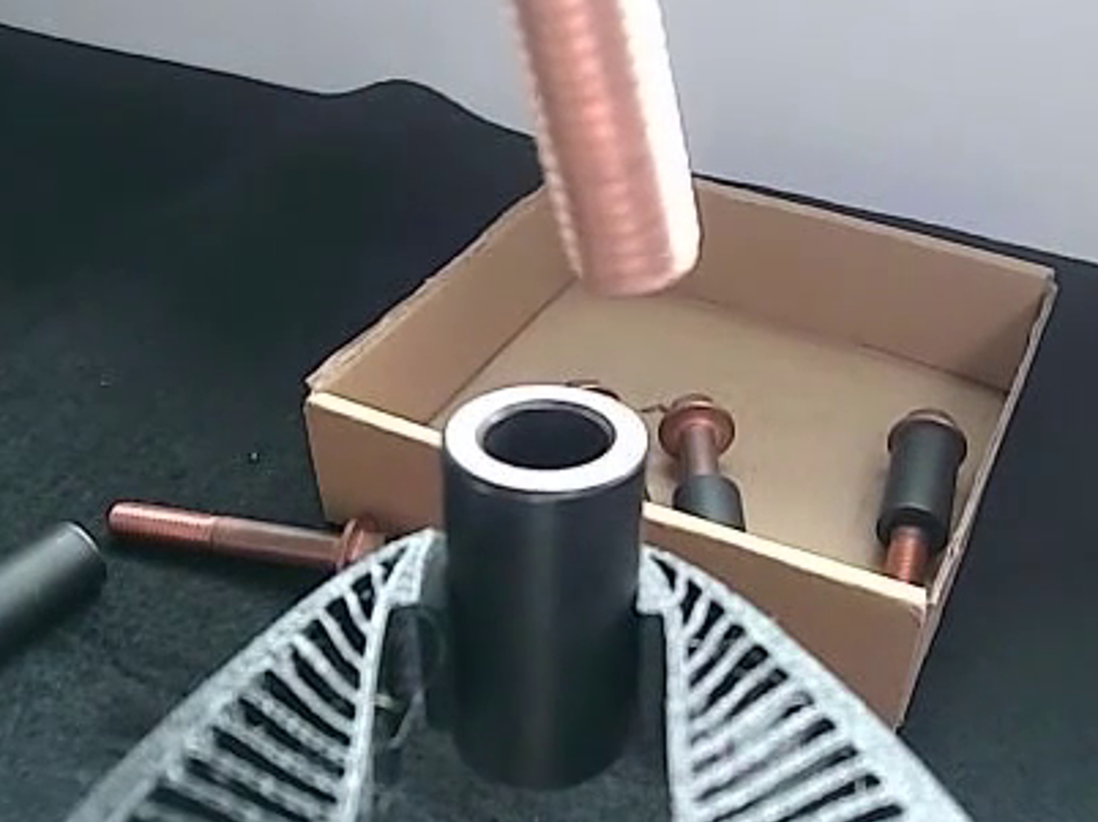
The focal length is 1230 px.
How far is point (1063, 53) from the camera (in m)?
0.417
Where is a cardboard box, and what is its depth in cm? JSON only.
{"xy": [992, 320], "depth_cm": 36.7}
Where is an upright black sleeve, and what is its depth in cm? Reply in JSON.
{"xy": [542, 624], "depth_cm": 10.6}
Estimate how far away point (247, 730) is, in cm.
9.4
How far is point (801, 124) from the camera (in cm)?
46.8
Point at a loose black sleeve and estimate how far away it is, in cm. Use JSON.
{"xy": [15, 591], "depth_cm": 28.0}
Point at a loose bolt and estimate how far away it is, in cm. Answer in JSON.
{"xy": [228, 533], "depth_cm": 30.6}
